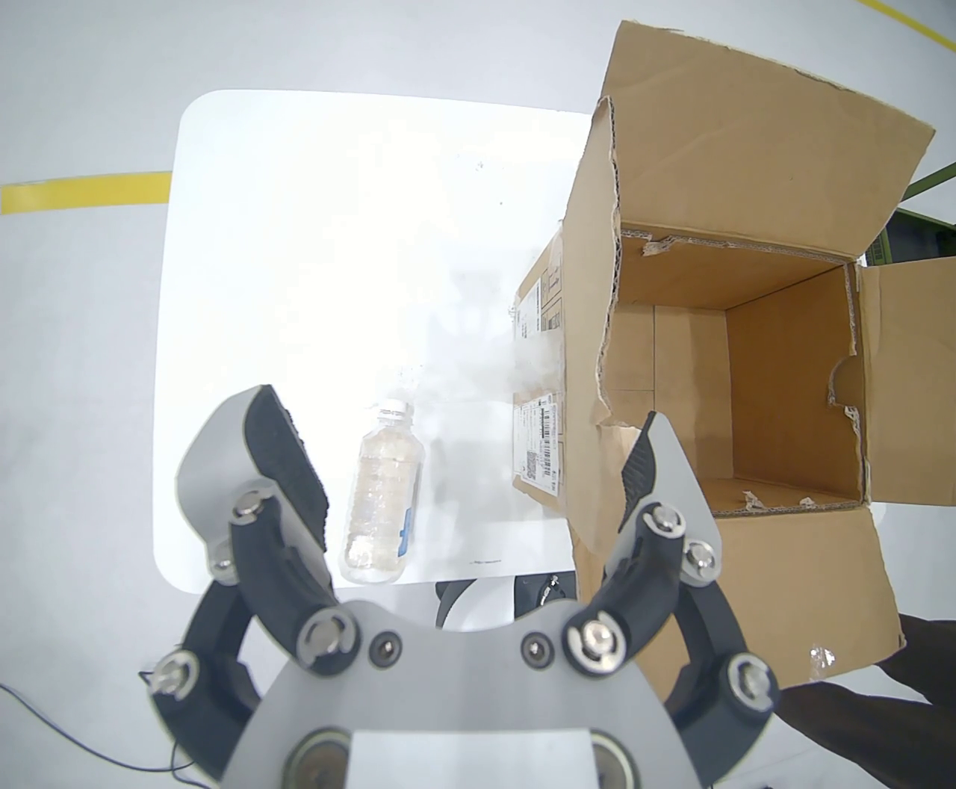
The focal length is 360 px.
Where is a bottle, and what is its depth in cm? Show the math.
Location: (380, 497)
Endpoints: (371, 583), (398, 399)
Apparent span = sqrt((398 - 371)^2 + (583 - 399)^2) = 186 px
Real span ≈ 18.4 cm
Distance from the camera = focal length * real span / apparent span = 360 * 18.4 / 186 = 35.6 cm
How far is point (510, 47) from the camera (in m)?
1.18
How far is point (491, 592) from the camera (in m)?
0.74
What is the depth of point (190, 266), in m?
0.39
